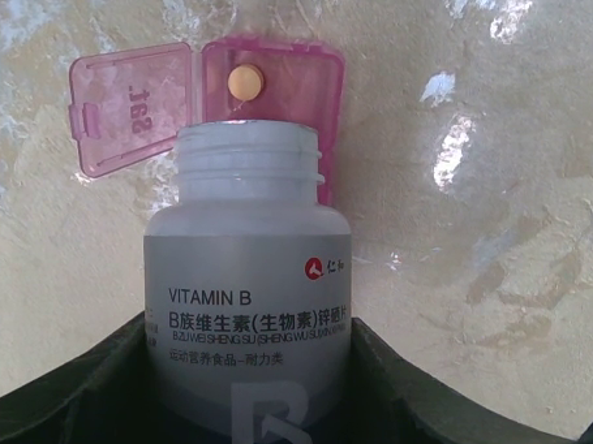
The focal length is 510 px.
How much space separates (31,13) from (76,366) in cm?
12.0

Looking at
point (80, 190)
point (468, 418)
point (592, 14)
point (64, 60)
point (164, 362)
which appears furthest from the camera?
point (80, 190)

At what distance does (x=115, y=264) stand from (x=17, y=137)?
5.9cm

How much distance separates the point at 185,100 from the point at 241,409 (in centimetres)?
8.2

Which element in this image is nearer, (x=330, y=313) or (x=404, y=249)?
(x=330, y=313)

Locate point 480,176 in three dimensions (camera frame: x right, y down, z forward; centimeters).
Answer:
(5.8, -1.4, 16.4)

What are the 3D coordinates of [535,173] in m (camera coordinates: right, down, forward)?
(0.074, -0.015, 0.161)

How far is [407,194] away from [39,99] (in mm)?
129

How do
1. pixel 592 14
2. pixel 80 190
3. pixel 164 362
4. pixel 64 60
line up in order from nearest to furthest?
pixel 164 362 → pixel 592 14 → pixel 64 60 → pixel 80 190

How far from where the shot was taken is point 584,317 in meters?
0.182

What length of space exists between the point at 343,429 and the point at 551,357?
0.157 metres

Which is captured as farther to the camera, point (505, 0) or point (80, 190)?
point (80, 190)

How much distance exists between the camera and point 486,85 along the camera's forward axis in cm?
15.0

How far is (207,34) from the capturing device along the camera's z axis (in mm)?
154

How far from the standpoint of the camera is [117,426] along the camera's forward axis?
0.219ft

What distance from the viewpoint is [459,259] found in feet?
0.586

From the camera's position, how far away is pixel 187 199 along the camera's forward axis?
4.45 inches

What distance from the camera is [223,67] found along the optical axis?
154mm

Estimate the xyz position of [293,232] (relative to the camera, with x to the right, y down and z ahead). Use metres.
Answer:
(-0.001, 0.002, 0.104)

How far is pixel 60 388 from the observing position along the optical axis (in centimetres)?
8.3

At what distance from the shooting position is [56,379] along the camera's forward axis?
0.088 meters

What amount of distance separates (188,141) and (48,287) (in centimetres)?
13.7

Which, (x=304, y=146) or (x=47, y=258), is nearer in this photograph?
(x=304, y=146)
